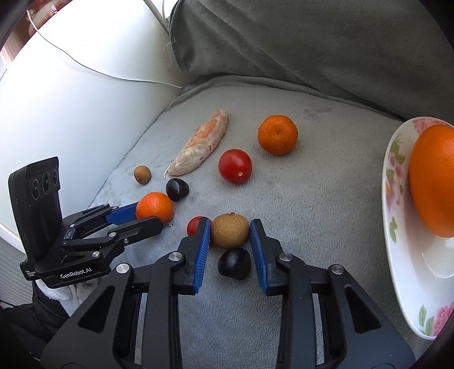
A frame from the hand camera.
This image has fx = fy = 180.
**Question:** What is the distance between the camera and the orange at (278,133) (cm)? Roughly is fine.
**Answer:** 14 cm

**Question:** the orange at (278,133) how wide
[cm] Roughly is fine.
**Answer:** 4 cm

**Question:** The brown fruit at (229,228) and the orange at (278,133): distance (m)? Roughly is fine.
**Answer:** 0.09 m

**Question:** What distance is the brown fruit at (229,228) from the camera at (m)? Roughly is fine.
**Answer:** 0.11 m

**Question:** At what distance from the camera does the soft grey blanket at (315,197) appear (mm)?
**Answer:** 122 mm

